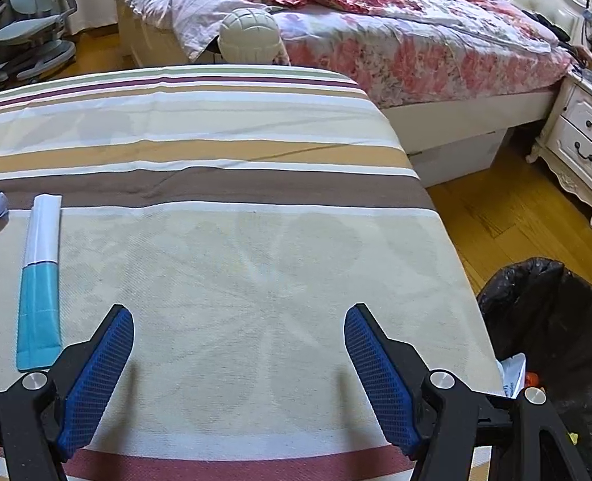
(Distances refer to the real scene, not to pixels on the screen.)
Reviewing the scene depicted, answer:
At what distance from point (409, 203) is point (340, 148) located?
0.198ft

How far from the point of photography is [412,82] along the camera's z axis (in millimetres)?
723

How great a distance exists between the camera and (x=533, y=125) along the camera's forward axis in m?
1.493

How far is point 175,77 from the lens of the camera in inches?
10.82

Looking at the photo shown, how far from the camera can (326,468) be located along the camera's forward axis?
0.349 feet

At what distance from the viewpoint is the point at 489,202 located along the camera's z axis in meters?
1.255

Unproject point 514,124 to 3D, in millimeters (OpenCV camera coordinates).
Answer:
(938, -456, 1208)

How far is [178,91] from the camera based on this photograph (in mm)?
257

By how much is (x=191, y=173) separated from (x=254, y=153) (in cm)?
4.2

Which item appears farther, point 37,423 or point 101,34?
point 101,34

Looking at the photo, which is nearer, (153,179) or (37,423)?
(37,423)

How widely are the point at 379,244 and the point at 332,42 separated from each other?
1.651ft

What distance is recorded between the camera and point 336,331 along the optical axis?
14.3 cm

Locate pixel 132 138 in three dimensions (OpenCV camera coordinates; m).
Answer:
(-0.108, -0.068, 0.209)

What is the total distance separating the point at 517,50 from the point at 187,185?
1.212 meters

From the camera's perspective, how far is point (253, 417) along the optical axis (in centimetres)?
11.5

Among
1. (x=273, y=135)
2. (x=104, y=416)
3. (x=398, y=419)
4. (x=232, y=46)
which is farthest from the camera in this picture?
(x=232, y=46)

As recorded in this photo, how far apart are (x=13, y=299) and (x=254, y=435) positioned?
123 mm

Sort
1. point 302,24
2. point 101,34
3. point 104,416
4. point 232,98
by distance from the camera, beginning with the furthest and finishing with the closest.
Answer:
point 101,34, point 302,24, point 232,98, point 104,416

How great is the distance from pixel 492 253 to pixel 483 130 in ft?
1.397

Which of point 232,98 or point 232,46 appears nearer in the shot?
point 232,98

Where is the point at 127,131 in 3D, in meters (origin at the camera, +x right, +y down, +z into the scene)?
(-0.115, -0.076, 0.214)

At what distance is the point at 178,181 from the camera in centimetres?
18.6
